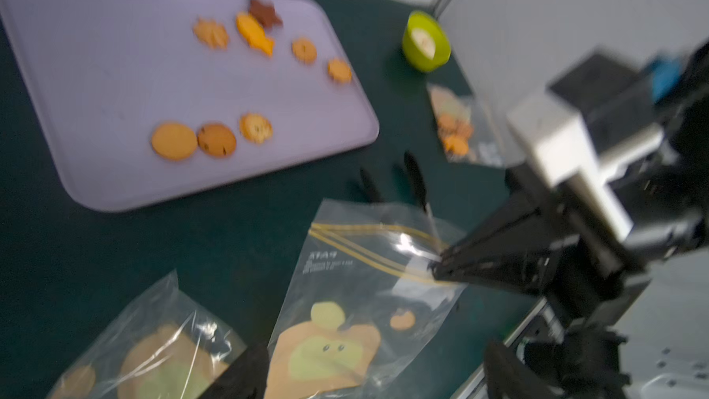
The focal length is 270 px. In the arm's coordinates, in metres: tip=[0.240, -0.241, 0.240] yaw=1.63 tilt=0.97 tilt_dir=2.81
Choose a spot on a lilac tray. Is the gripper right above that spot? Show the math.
Lilac tray: at (119, 70)
Spot straight below the gripper: (267, 337)
Offset right in the picture ≈ -0.193 m
Offset up in the picture ≈ 0.255 m
Picture right, in the arm's axes = (cos(yaw), sin(yaw)) = (cos(1.63), sin(1.63)) = (-0.059, 0.998)
Picture up, in the arm's axes = (-sin(yaw), cos(yaw)) = (-0.998, -0.059)
Move = offset right × picture right + offset up × picture up = -0.193 × (-0.059, 0.998) + 0.255 × (-0.998, -0.059) = (-0.243, -0.208) m
Target = tip + move = (0.240, -0.241) + (-0.243, -0.208) = (-0.003, -0.449) m
Distance to move = √((-0.243)² + (-0.208)²) = 0.320 m
Lined up (within 0.02 m)? 0.320 ≥ 0.02, so no
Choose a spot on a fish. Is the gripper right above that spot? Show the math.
Fish: at (251, 31)
Spot straight below the gripper: (267, 337)
Offset right in the picture ≈ -0.080 m
Offset up in the picture ≈ 0.376 m
Picture right, in the arm's axes = (cos(yaw), sin(yaw)) = (cos(1.63), sin(1.63)) = (-0.059, 0.998)
Picture up, in the arm's axes = (-sin(yaw), cos(yaw)) = (-0.998, -0.059)
Move = offset right × picture right + offset up × picture up = -0.080 × (-0.059, 0.998) + 0.376 × (-0.998, -0.059) = (-0.371, -0.102) m
Target = tip + move = (0.240, -0.241) + (-0.371, -0.102) = (-0.131, -0.343) m
Distance to move = √((-0.371)² + (-0.102)²) = 0.385 m
Lined up (within 0.02 m)? 0.385 ≥ 0.02, so no
